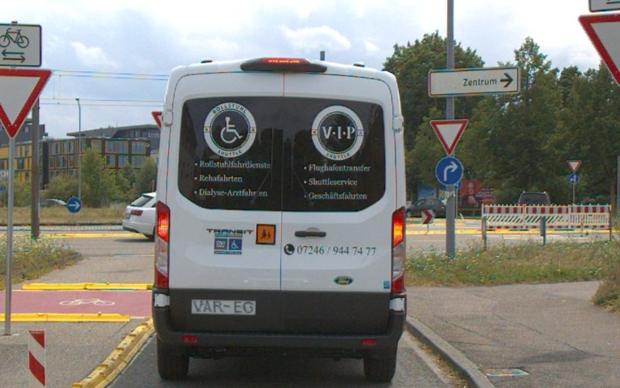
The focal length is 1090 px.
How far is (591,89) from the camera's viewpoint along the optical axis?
7834 centimetres

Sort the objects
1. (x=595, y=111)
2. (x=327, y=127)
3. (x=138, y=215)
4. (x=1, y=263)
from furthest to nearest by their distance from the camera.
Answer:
(x=595, y=111), (x=138, y=215), (x=1, y=263), (x=327, y=127)

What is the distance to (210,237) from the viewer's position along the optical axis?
7.96 m

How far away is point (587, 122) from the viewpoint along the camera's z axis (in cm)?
7808

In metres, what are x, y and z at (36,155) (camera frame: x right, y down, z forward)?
(-6.39, -0.84, 25.44)

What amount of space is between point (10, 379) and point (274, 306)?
2523mm

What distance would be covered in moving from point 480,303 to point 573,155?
2526 inches

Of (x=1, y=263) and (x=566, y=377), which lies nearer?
(x=566, y=377)

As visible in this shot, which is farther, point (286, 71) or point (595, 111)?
point (595, 111)

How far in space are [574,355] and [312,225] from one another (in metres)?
3.15

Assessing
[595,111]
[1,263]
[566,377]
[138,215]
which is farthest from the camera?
[595,111]

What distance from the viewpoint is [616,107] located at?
7711cm

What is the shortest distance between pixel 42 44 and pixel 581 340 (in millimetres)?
6389

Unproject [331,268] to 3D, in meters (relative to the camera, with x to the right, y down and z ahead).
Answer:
(0.15, 0.51, 7.94)

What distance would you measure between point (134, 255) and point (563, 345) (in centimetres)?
1835

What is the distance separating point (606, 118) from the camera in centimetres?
7634

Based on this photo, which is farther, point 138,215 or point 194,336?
point 138,215

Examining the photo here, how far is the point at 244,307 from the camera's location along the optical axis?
805cm

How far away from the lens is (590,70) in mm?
79958

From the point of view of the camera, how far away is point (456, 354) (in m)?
10.2

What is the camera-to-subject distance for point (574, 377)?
347 inches

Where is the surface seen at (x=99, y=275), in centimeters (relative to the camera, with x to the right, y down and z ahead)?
(-399, 147, 2060)

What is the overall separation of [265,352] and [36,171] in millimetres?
17612
